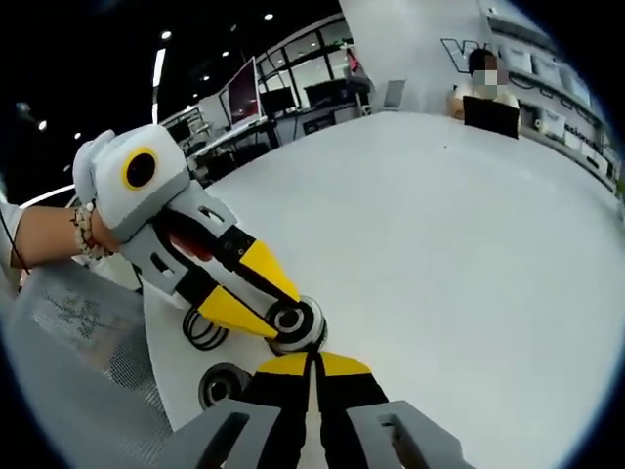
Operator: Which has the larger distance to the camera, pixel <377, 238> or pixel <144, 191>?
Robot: Measured from the camera, the farther of pixel <377, 238> and pixel <144, 191> is pixel <377, 238>.
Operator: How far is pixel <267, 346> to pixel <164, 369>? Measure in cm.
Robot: A straight line from pixel <267, 346> to pixel <164, 369> would be 11.3 centimeters long.
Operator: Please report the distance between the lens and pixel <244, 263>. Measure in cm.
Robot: The distance from the camera to pixel <244, 263> comes out to 12.4 centimeters.
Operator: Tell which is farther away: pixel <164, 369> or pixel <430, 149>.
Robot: Of pixel <164, 369> and pixel <430, 149>, the camera is farther from pixel <430, 149>.
